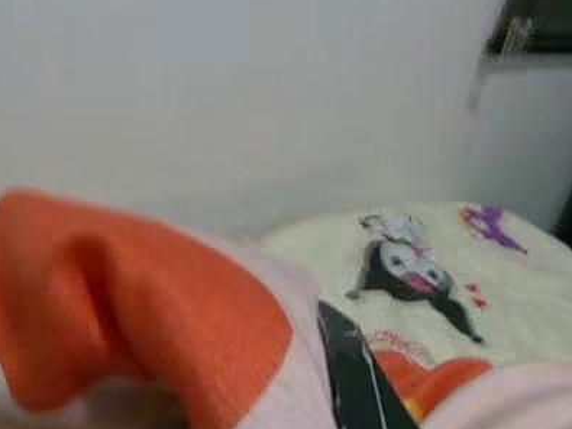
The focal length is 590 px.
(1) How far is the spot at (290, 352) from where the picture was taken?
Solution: About 2.8 inches
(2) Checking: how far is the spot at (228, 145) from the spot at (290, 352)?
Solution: About 31.9 inches
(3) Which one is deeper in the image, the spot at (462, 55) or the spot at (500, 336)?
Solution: The spot at (462, 55)
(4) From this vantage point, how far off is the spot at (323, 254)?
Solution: About 35.1 inches
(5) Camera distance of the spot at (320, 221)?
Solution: About 37.3 inches
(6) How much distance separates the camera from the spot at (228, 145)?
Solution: About 34.2 inches
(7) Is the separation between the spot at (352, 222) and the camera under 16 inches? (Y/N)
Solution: N
